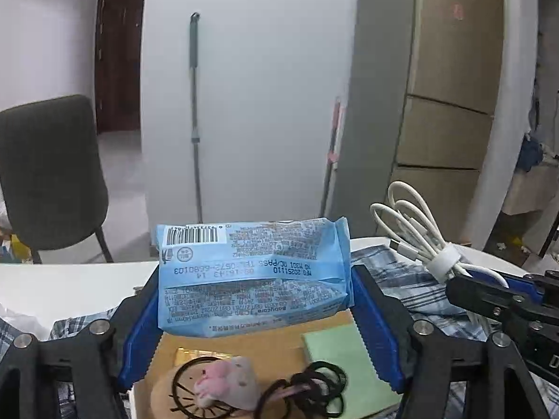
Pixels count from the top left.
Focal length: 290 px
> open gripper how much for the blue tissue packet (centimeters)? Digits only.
4.0
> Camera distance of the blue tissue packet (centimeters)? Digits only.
9.6
